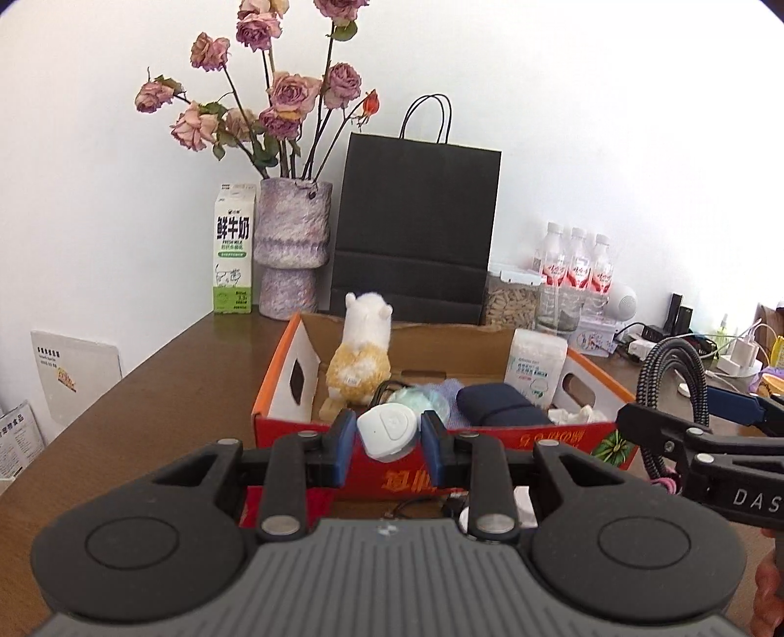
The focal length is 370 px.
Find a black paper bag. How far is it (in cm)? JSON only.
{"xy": [417, 231], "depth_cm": 57.1}
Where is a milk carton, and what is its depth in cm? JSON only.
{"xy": [234, 250], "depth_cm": 58.7}
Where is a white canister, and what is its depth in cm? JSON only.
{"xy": [537, 368], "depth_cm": 38.4}
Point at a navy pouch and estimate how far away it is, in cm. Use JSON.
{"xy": [500, 404], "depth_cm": 33.8}
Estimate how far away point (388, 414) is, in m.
0.140
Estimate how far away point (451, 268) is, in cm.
58.5
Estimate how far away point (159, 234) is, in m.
0.661
